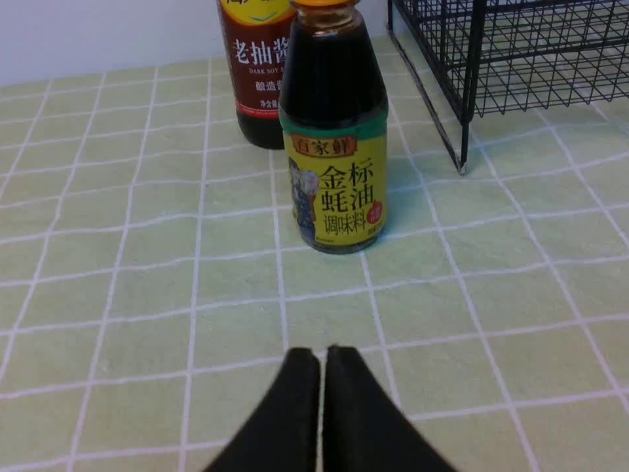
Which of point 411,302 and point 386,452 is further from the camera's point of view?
point 411,302

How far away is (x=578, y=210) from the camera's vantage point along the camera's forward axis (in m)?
0.349

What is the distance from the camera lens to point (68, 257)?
0.353 m

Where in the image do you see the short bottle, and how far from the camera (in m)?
[335,144], 0.287 m

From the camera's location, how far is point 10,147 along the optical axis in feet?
1.490

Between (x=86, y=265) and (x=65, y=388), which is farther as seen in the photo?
(x=86, y=265)

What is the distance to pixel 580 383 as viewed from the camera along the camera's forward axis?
26.2cm

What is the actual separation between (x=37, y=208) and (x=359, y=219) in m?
0.221

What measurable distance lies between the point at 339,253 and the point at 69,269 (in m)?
0.158

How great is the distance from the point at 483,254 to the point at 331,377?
24.4 cm

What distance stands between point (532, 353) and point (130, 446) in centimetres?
18.5

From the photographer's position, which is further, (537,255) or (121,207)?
(121,207)

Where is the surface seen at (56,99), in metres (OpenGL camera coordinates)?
(-0.221, 0.117, -0.509)

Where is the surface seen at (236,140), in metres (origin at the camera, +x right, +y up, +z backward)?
(-0.057, 0.071, -0.438)

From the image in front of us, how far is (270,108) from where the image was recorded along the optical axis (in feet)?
1.321

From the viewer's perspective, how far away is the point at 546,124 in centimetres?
41.8

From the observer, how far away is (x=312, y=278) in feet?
1.062

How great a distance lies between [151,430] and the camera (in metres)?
0.260
